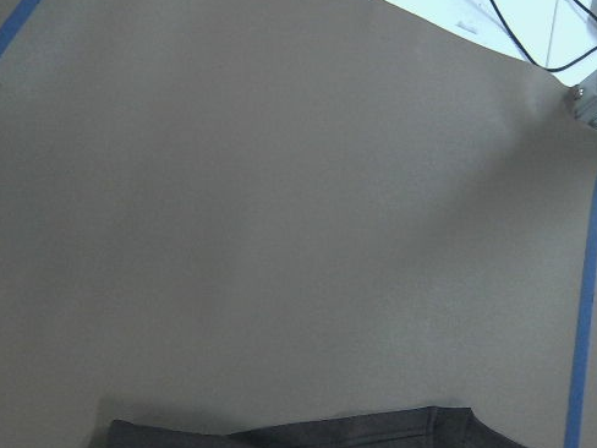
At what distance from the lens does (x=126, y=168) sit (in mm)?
321

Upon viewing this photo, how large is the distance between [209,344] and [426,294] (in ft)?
0.443

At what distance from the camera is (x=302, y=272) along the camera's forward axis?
0.328 metres

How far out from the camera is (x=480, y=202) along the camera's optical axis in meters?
0.384

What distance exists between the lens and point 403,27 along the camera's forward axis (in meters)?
0.425

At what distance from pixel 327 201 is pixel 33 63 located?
19.2 centimetres

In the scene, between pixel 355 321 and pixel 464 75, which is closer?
pixel 355 321

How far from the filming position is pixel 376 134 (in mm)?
381

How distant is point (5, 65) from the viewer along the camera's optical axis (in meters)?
0.323

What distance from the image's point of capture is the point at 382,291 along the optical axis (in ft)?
1.111

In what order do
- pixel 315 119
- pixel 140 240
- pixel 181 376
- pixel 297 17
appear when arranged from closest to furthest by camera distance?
pixel 181 376, pixel 140 240, pixel 315 119, pixel 297 17

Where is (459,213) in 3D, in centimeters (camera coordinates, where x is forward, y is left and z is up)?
(37.6, -10.4, 0.7)

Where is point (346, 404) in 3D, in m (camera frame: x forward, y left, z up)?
(0.306, -0.026, -0.098)

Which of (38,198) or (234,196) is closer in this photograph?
(38,198)

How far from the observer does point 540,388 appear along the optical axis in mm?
344

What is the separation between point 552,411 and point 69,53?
1.176 feet

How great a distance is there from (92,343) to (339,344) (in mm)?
132

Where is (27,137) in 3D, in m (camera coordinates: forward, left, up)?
(0.311, 0.151, 0.048)

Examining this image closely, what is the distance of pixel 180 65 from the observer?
35.8 cm

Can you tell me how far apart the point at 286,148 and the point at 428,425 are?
0.182 m

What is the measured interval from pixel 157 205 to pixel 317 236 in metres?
0.095

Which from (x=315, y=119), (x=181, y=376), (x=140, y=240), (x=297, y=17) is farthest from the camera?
(x=297, y=17)

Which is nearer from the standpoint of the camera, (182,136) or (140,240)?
(140,240)
